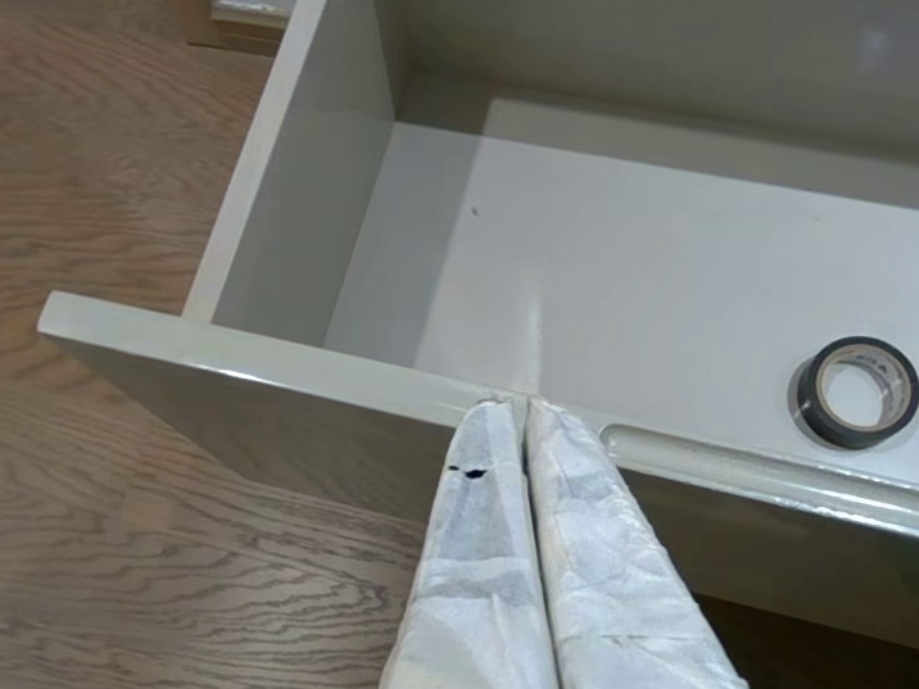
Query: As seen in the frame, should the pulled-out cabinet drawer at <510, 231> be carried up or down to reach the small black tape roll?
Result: Down.
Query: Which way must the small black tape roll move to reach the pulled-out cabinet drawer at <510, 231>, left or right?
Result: Left.
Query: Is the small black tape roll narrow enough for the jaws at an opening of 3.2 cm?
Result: No.
